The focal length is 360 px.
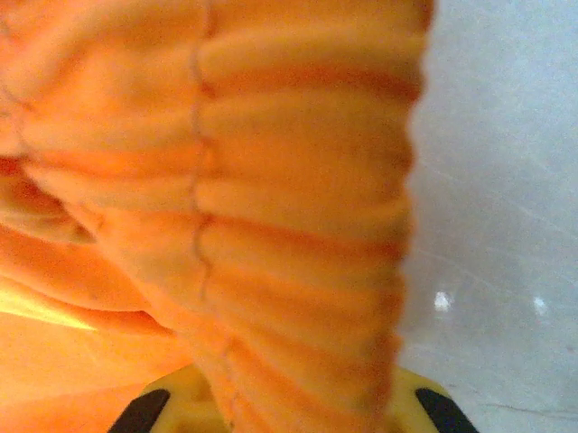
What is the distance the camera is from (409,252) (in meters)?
0.083

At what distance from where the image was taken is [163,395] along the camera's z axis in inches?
2.43

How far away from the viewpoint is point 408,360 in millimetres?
95

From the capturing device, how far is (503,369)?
0.087 metres

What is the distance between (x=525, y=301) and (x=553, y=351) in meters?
0.015

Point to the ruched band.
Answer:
[298,225]

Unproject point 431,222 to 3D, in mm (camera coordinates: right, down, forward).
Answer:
(33, 1, 79)

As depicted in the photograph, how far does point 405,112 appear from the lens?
7.1 cm

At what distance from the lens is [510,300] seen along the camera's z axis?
80 mm

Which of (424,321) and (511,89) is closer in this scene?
(511,89)

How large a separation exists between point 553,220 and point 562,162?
12 mm

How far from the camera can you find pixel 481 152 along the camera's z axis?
7.0 cm

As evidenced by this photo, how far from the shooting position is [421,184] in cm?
7.6

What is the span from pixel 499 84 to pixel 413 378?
5.7cm

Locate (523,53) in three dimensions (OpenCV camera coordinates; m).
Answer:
(0.042, -0.029, 0.062)

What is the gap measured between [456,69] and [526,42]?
11 mm
